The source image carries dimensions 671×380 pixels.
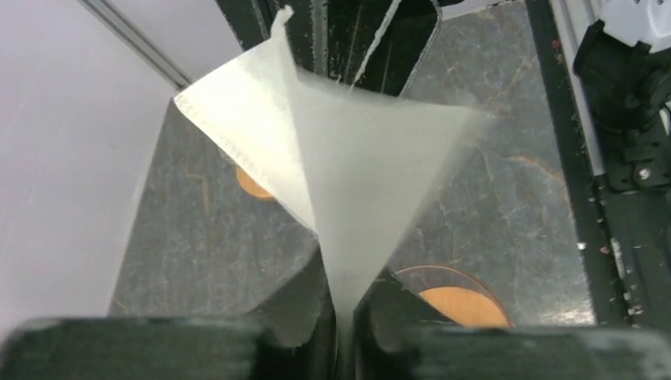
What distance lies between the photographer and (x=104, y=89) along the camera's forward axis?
0.787 m

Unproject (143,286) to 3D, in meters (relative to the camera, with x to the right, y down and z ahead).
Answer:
(-0.310, 0.157, 0.717)

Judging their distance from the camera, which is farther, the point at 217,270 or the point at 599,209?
the point at 217,270

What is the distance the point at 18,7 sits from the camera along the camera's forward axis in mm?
666

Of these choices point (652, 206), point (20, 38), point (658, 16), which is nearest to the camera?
point (658, 16)

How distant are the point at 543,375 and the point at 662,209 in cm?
53.6

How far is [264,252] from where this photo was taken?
2.122 feet

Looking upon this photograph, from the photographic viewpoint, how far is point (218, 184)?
0.750 metres

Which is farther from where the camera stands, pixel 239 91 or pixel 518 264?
pixel 518 264

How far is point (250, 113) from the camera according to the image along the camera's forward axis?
0.109m

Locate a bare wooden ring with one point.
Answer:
(250, 182)

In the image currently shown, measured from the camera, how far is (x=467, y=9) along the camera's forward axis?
69.5 cm

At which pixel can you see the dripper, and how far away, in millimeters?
(452, 297), 363 millimeters

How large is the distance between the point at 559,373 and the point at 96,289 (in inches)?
32.00

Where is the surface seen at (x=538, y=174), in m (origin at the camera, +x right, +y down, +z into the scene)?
(0.250, -0.019, 0.527)

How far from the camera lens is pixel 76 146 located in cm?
72.4

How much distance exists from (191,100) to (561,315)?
46.3 centimetres

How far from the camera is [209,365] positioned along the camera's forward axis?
3.2 cm

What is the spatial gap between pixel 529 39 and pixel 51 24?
0.747 meters

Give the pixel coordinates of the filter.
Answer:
(350,155)
